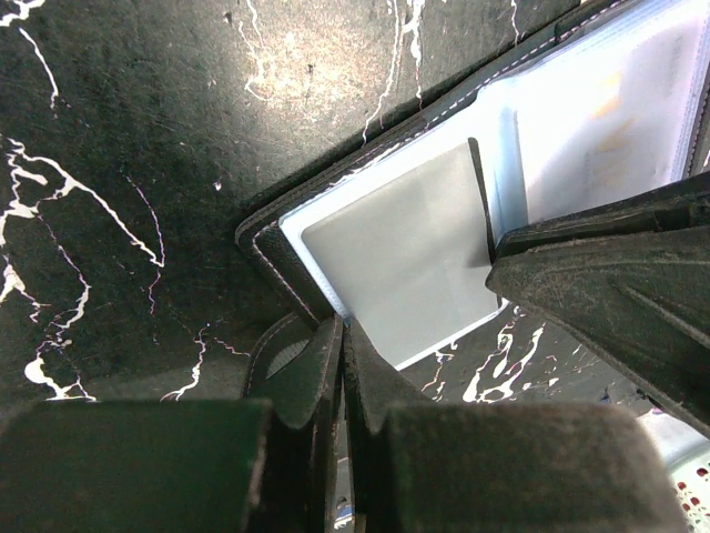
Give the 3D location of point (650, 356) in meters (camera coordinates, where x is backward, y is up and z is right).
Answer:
(-0.125, -0.025, 0.089)

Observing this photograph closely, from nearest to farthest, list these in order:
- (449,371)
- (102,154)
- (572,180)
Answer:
(102,154)
(572,180)
(449,371)

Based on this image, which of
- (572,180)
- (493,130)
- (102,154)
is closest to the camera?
(102,154)

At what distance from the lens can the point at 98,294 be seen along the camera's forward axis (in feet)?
0.365

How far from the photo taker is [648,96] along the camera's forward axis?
0.418 ft

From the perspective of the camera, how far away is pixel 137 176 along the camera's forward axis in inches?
3.82

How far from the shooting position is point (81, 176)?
0.093 metres

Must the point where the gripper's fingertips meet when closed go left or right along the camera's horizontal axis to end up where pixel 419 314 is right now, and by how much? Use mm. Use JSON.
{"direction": "right", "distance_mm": 28}

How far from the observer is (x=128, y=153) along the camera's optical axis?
0.093 metres

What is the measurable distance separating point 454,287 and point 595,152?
0.061 meters

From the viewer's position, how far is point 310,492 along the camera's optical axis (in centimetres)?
5.9

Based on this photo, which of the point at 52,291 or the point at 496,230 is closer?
the point at 52,291

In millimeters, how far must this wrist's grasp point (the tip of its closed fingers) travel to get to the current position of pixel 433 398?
94

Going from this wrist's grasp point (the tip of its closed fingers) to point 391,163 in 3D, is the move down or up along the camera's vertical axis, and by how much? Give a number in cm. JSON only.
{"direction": "up", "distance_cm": 4.6}

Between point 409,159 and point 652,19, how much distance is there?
0.239 ft

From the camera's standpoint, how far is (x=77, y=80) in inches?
3.23

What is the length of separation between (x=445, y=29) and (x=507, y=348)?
6.27 inches

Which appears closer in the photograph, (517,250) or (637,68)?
(637,68)

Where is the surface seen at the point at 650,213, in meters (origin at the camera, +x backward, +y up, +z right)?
(-0.122, 0.016, 0.086)

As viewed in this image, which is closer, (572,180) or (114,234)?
(114,234)

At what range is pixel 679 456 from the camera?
65.2 centimetres

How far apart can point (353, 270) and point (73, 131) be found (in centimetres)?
7.8

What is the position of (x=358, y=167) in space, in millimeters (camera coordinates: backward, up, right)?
(-113, 26, 3)

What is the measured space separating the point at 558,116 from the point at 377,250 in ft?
0.207

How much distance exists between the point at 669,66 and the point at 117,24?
14.2 centimetres

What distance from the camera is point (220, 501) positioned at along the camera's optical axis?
3.0 cm

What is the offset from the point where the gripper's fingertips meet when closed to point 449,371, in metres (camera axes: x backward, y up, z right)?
(-0.059, -0.030, 0.051)
